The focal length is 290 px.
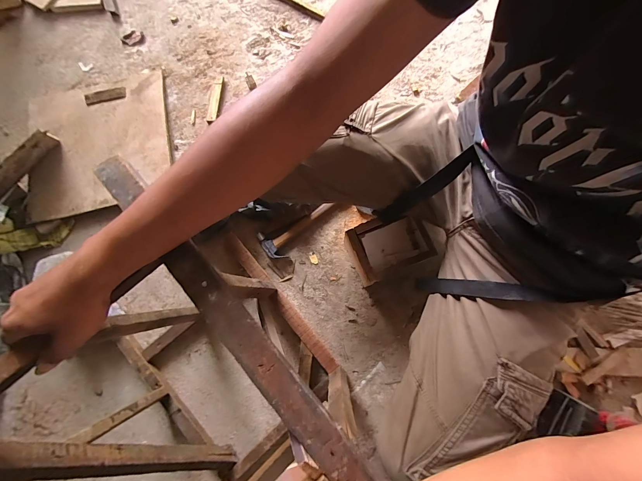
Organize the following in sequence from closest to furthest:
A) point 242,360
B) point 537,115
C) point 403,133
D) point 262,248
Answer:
point 537,115, point 242,360, point 403,133, point 262,248

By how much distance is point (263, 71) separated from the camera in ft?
2.630

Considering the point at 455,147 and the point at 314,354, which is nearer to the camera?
the point at 455,147

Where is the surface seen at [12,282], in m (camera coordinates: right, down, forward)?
(-0.750, 0.103, 0.699)

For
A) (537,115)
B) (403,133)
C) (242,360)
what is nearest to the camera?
(537,115)

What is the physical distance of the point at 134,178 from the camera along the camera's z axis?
31.7 centimetres

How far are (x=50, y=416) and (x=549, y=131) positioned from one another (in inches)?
39.81

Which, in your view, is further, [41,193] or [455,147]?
[41,193]

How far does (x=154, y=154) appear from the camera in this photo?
734mm

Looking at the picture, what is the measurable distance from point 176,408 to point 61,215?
0.547m

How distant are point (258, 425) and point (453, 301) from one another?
1.634ft

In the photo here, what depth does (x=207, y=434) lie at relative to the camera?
0.612m

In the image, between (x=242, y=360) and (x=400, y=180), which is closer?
(x=242, y=360)

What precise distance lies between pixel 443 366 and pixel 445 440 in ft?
0.300

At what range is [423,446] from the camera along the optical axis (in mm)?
403

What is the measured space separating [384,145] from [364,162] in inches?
1.41

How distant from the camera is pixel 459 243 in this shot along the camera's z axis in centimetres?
43.5

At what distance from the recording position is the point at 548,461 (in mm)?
201

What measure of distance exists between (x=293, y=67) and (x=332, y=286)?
51.7cm

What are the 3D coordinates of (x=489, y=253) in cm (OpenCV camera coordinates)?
(23.7, 1.8, 40.4)

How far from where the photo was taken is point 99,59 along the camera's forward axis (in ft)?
2.715

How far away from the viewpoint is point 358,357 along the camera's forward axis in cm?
64.9

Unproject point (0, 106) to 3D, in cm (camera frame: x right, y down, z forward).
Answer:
(-89.4, -37.4, 80.3)
